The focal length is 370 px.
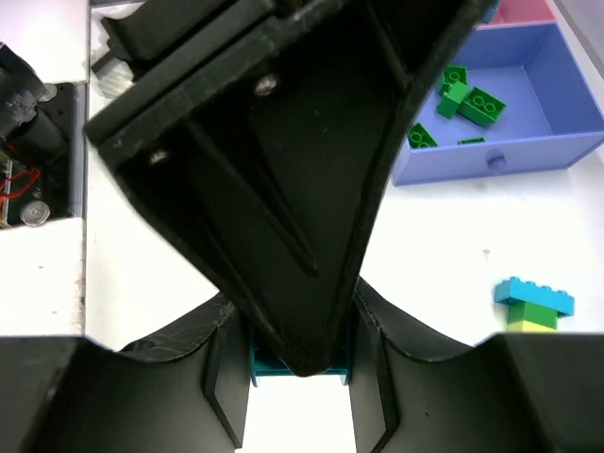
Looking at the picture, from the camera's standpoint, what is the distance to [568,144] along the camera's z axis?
15.61 inches

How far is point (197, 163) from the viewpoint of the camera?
76mm

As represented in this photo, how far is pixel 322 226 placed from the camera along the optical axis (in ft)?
0.278

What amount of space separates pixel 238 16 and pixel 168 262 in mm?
374

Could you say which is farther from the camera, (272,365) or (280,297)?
(272,365)

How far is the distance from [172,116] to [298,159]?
0.026m

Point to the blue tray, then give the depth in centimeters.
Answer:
[557, 94], 45.5 centimeters

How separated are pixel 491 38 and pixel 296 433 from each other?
50.2 cm

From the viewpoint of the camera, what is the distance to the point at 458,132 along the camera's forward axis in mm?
467

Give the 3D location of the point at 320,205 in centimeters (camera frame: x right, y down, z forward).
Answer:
(0.5, -0.4, 8.2)

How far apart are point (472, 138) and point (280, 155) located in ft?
1.484

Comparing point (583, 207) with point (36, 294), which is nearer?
point (36, 294)

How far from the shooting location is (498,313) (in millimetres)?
387

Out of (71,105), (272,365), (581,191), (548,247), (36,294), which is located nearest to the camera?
(272,365)

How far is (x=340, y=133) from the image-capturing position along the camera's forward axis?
0.075m

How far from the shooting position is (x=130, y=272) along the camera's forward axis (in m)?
0.400

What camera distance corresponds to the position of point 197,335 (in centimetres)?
8.1

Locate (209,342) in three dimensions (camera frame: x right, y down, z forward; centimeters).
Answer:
(-1.9, 2.5, 7.8)
